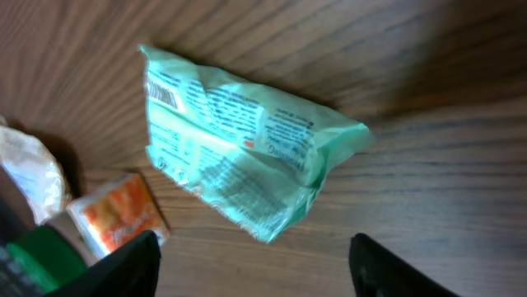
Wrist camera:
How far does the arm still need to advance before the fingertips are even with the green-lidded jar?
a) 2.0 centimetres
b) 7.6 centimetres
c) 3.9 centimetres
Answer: b
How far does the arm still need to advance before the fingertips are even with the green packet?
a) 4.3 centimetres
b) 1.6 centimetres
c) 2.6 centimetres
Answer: a
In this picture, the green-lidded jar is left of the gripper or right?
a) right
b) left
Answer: b
